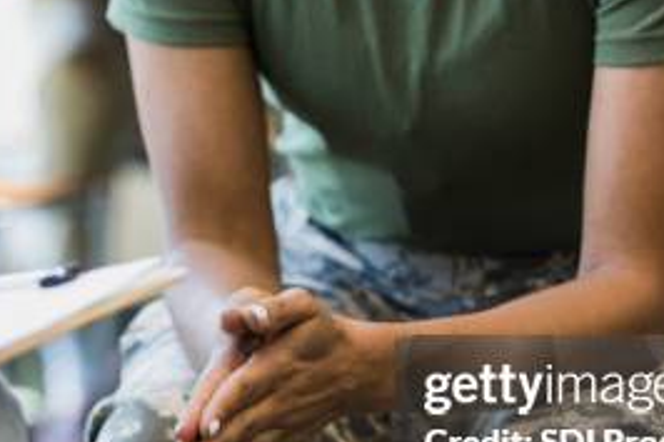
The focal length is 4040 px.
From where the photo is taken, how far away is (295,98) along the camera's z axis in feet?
10.1

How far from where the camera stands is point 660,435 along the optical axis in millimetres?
2721

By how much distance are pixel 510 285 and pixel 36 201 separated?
6.02 ft

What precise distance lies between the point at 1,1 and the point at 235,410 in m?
4.17

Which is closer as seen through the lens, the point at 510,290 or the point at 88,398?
the point at 510,290

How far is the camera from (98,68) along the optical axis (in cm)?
549

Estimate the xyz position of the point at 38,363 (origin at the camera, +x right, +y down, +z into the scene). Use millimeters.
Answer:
(-430, 208, 5906)

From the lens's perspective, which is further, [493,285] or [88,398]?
[88,398]

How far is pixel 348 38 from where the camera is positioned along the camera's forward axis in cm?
296

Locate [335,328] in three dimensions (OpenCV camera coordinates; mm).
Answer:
(2, 71, 2669)

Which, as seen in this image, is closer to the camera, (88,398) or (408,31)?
(408,31)

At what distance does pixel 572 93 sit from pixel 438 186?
0.47ft

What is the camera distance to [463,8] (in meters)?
2.91

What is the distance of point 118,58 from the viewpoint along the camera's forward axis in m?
5.48

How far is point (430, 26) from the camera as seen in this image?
292 centimetres

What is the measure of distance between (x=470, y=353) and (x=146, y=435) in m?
0.23

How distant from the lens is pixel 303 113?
3097mm

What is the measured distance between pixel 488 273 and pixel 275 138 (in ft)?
1.65

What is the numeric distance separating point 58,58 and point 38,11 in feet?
0.23

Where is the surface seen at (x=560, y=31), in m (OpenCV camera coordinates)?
(0.16, -0.14, 2.89)

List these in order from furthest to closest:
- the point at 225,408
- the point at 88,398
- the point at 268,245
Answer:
1. the point at 88,398
2. the point at 268,245
3. the point at 225,408

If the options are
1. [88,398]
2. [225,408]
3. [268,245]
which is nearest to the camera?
[225,408]

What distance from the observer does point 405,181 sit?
305 centimetres
